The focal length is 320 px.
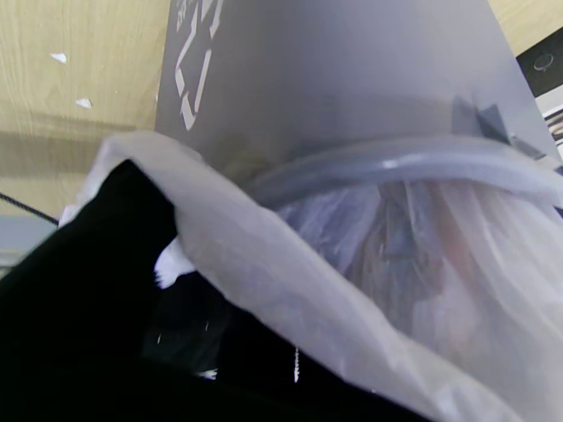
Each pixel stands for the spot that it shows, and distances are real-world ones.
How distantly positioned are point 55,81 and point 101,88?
45 millimetres

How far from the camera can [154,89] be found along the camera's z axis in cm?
40.0

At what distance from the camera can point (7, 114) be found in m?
0.426

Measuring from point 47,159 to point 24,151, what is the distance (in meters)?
0.033

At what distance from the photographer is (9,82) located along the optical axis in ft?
1.224

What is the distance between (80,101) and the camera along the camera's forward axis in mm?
413

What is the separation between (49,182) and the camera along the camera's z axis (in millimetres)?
626

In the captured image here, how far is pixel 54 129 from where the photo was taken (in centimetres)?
46.6

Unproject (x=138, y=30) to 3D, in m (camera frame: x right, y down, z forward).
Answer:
(-0.136, -0.173, 0.318)

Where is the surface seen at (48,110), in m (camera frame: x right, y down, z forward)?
(-0.292, -0.127, 0.427)

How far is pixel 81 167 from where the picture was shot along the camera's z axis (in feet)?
1.897

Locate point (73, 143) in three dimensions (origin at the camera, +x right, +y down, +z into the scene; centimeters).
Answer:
(-31.0, -10.1, 50.3)

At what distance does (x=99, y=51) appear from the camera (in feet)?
1.116

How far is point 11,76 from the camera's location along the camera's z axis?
36.6 cm
